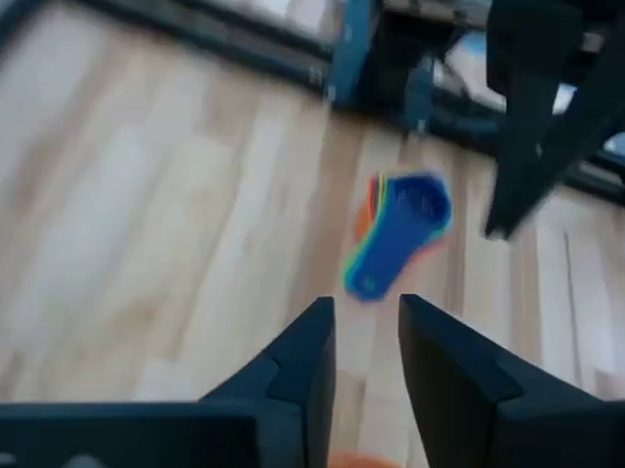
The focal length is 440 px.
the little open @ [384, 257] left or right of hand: Right.
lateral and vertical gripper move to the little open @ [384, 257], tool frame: Right: 3.7 cm, then down: 8.3 cm.
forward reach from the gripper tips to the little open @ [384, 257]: 23.7 cm.
